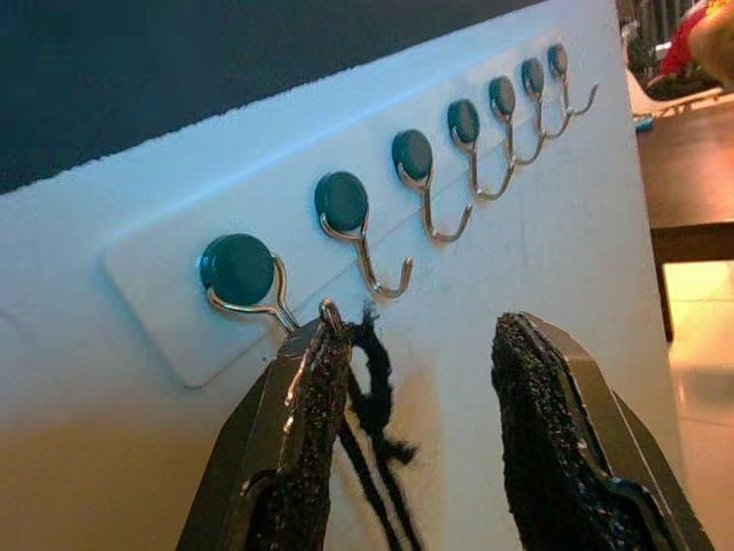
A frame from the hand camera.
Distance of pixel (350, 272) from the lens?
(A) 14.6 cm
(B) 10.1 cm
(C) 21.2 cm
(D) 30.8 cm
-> A
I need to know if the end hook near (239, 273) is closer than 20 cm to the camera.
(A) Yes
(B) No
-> A
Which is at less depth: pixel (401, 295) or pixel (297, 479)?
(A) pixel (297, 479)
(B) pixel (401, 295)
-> A
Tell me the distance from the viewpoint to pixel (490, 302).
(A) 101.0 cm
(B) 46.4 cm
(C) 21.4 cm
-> C
